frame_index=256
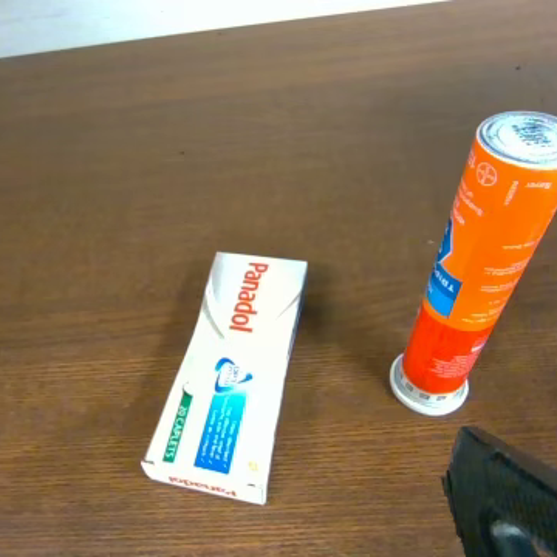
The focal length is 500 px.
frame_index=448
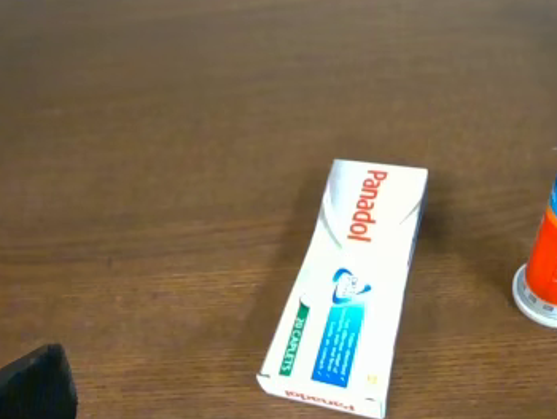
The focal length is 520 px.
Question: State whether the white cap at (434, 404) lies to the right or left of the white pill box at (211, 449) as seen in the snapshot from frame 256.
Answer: right

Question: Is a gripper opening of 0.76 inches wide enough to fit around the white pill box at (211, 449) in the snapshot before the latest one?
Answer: No

